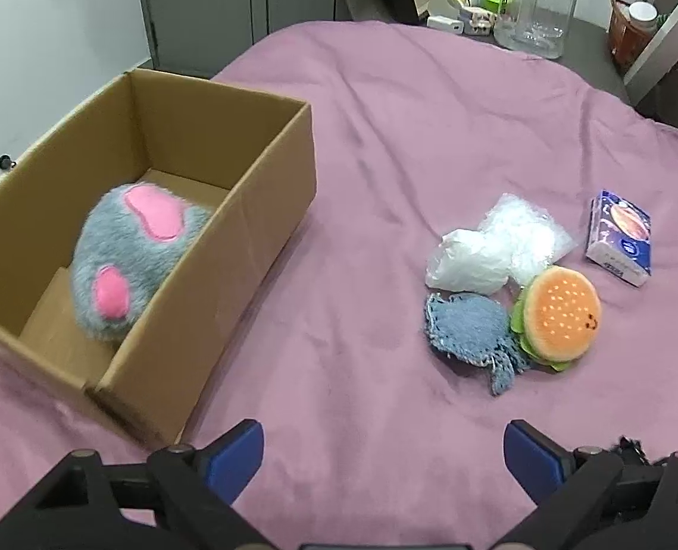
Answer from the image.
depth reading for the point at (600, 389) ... 21.8cm
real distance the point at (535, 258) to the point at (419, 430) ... 12.9cm
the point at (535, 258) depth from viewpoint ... 25.7cm
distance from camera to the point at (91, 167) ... 27.3cm
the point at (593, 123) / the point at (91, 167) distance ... 44.8cm
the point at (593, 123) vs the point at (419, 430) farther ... The point at (593, 123)
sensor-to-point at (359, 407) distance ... 22.2cm
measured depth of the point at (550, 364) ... 22.0cm
